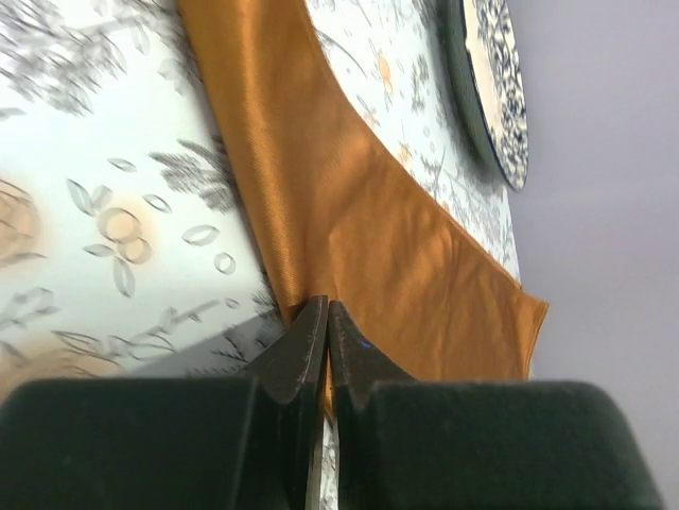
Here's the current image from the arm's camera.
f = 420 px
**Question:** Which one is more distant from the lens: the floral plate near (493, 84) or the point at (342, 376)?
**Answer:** The floral plate near (493, 84).

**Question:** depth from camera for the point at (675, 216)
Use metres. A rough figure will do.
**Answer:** 0.42 m.

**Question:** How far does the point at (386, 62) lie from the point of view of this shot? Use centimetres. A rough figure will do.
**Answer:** 23 cm.

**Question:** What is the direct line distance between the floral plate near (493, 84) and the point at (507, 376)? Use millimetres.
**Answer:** 279 mm.

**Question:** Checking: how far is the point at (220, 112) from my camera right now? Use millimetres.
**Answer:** 120 mm.

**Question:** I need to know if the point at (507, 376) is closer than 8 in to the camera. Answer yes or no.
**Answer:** No.

